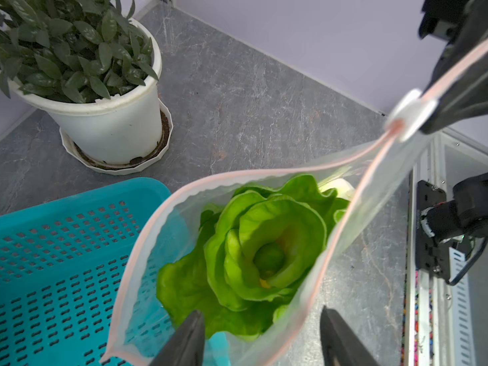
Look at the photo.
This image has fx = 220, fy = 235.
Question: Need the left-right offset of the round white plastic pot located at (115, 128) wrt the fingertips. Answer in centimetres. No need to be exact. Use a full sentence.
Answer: Measured left/right from the fingertips, the round white plastic pot located at (115, 128) sits 19cm left.

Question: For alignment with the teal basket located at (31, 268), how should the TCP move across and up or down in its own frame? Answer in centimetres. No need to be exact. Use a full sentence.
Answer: To line the gripper up with the teal basket located at (31, 268) in its own frame, it should move 27cm left and 10cm down.

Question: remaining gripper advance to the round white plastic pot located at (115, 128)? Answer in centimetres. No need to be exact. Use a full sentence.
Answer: Along the tool axis, the round white plastic pot located at (115, 128) sits beyond the tool tip by 24cm.

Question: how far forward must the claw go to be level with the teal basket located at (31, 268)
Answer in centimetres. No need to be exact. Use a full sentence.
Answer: Along where the gripper points, the separation between its tips and the teal basket located at (31, 268) is 14cm.

